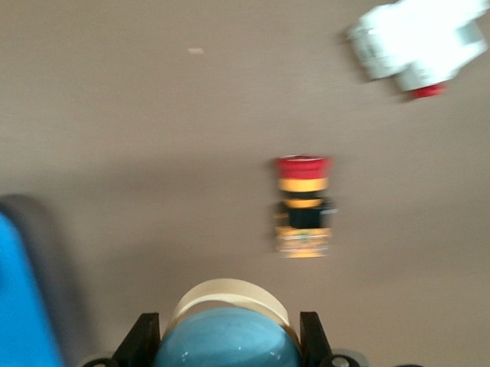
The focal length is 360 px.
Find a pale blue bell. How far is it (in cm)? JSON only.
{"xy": [225, 361], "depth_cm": 11.4}
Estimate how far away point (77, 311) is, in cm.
31.3
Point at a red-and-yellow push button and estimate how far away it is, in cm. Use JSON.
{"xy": [303, 208], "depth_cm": 27.5}
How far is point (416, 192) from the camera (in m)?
0.304
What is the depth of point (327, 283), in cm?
31.5
